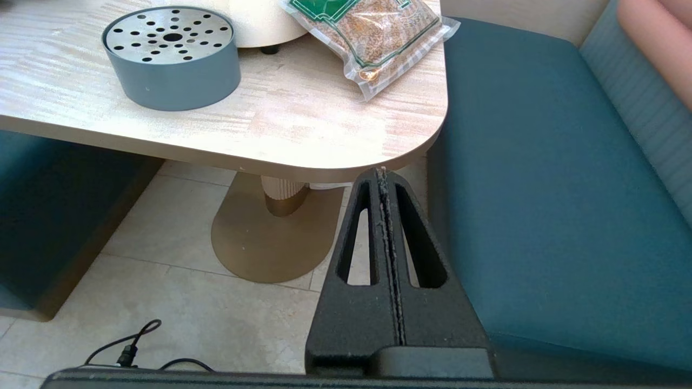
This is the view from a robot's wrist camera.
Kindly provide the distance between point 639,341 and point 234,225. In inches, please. A string stretched from point 639,341 to point 234,225 would measure 39.7 inches.
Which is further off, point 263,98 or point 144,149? Given point 263,98 and point 144,149, the farther one from the lens is point 263,98.
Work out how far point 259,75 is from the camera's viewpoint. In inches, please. The depth of point 259,75 is 15.4 inches.
